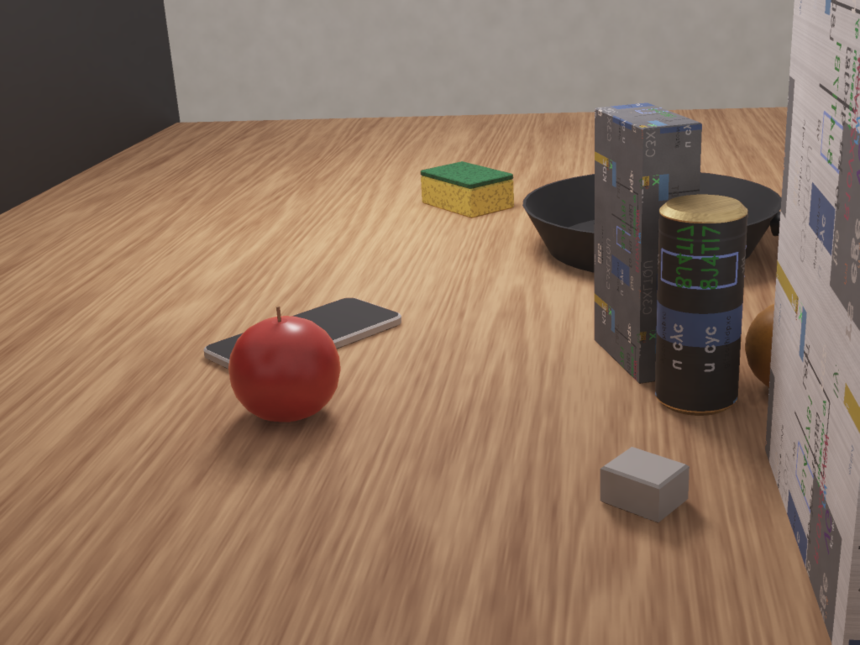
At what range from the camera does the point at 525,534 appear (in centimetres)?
57.3

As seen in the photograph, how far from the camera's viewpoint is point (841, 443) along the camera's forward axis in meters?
0.457

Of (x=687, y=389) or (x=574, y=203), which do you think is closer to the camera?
(x=687, y=389)

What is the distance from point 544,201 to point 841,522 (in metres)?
0.655

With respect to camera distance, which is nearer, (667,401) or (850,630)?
(850,630)

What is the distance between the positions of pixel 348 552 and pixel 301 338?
0.169m

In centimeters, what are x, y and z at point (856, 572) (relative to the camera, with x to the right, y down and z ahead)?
(17.5, 10.3, 44.2)

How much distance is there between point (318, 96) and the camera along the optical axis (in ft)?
10.901

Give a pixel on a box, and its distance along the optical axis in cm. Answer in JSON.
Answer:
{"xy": [627, 222], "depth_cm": 72.2}

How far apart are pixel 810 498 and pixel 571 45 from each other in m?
2.799

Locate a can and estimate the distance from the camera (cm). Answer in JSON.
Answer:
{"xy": [700, 302], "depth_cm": 66.0}

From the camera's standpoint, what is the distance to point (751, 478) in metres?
0.615

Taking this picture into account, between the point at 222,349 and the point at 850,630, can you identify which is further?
the point at 222,349

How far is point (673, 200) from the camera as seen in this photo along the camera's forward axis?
676mm

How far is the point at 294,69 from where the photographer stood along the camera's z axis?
3303mm

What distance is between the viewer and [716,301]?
66.0cm

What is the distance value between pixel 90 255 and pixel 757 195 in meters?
0.669

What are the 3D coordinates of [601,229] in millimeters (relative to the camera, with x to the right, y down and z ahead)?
(123, -66, 772)

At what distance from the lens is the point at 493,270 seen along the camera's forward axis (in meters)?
0.987
